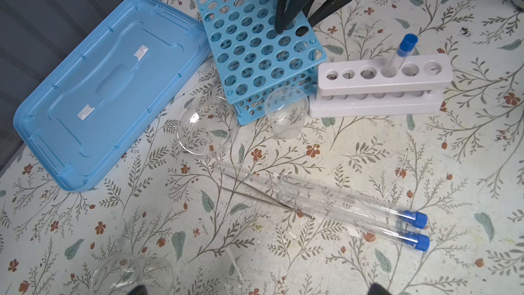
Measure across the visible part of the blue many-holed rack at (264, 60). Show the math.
Real size ≈ 12.8 cm
Edge pixels: (215, 61), (306, 20)
Size in pixels = sqrt((306 - 215)^2 + (61 - 20)^2) = 100 px
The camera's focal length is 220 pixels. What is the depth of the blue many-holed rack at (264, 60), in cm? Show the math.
Depth = focal length * real size / size in pixels = 220 * 12.8 / 100 = 28.2 cm
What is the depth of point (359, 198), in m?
0.259
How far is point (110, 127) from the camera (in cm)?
36.2
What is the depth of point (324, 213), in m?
0.262
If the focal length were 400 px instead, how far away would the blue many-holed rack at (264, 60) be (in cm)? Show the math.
Depth = focal length * real size / size in pixels = 400 * 12.8 / 100 = 51.2 cm
